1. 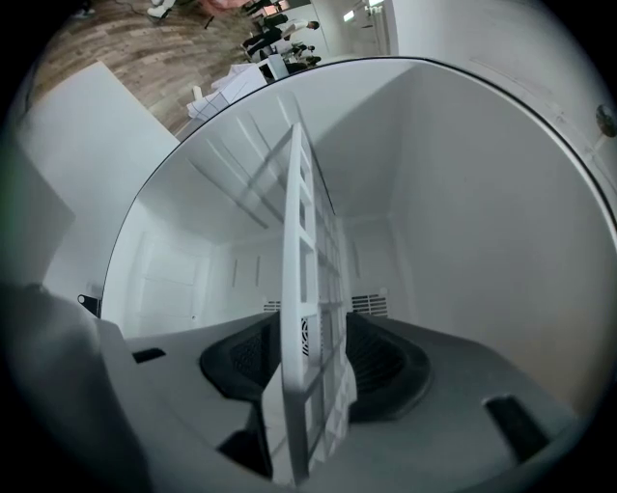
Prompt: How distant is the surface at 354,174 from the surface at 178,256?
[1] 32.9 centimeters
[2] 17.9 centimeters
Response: [1] 32.9 centimeters

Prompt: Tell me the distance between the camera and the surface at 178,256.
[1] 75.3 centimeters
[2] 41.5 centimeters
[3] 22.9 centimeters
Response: [3] 22.9 centimeters

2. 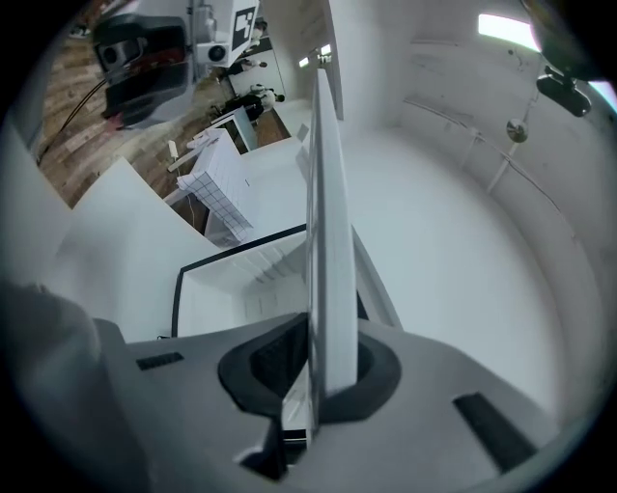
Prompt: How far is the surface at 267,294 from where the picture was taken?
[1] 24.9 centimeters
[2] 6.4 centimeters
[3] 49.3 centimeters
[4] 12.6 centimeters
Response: [3] 49.3 centimeters

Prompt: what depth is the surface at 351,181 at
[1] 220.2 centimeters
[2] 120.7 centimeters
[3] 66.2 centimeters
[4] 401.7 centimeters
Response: [2] 120.7 centimeters

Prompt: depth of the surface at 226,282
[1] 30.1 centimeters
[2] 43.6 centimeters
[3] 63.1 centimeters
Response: [2] 43.6 centimeters

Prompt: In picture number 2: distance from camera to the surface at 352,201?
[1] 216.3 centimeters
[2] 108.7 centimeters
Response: [2] 108.7 centimeters

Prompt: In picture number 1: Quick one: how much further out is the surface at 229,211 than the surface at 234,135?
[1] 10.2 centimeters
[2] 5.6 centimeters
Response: [1] 10.2 centimeters

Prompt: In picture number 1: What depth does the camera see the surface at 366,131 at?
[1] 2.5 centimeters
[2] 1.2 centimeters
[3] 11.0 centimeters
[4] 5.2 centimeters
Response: [3] 11.0 centimeters

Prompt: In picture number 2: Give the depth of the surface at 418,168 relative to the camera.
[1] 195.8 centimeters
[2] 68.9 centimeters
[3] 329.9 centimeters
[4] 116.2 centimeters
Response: [4] 116.2 centimeters

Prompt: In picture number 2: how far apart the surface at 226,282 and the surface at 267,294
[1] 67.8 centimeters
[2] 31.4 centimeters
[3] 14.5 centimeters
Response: [3] 14.5 centimeters

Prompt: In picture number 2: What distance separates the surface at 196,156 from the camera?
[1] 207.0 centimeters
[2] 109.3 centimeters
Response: [2] 109.3 centimeters

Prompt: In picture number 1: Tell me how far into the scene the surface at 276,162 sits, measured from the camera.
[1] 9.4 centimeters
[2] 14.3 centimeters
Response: [2] 14.3 centimeters

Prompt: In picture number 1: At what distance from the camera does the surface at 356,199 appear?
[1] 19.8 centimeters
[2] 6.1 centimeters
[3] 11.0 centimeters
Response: [1] 19.8 centimeters

